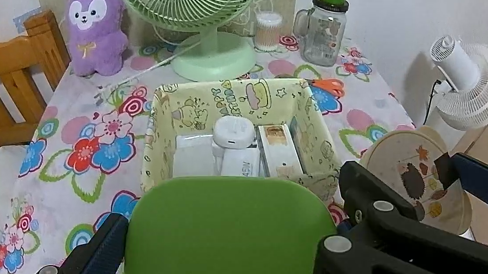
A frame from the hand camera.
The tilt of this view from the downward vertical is 41 degrees.
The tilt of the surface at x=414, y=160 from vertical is 75 degrees.
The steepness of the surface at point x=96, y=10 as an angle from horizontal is 57 degrees.
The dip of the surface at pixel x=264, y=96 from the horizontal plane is 81 degrees.
